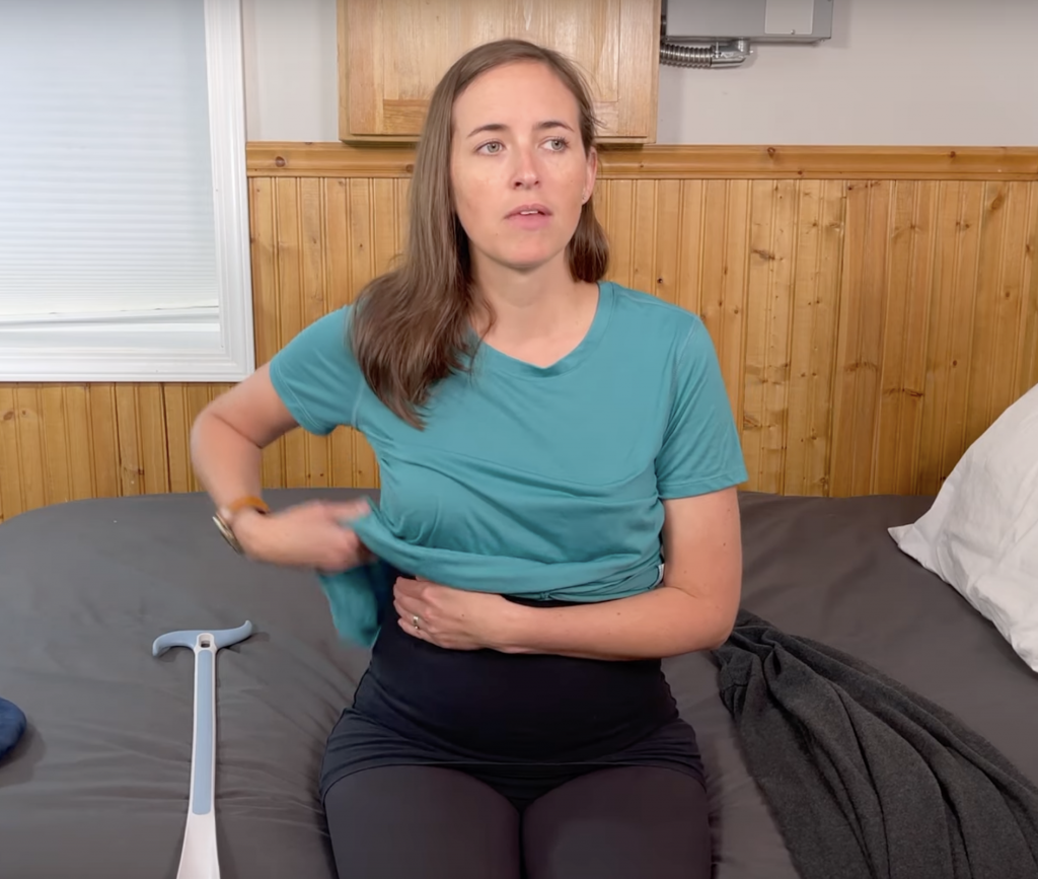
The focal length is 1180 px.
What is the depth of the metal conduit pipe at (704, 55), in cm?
260.4
